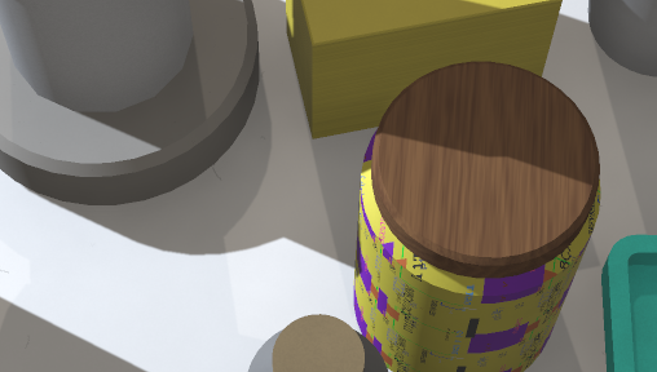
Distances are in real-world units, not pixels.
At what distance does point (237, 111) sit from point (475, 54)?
100mm

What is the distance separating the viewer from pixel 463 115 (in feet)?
1.676

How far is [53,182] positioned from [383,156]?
174 mm

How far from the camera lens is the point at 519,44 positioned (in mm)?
617

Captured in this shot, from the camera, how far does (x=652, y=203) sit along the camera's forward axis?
0.643m

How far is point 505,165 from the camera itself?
0.503 meters

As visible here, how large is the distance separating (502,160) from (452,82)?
0.033 metres

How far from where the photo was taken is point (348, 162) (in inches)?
25.58

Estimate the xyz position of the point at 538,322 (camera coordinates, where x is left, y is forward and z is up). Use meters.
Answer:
(-0.075, 0.549, -0.049)

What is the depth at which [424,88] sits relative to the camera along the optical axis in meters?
0.515

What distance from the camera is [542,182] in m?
0.501

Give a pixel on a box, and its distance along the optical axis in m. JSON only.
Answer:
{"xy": [413, 3], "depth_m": 0.591}

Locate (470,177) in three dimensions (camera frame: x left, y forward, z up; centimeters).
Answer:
(-4.6, 50.1, 0.3)

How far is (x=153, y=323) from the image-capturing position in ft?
2.028

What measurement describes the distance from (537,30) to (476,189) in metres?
0.132

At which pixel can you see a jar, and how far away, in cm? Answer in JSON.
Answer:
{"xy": [472, 224], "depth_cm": 49.4}
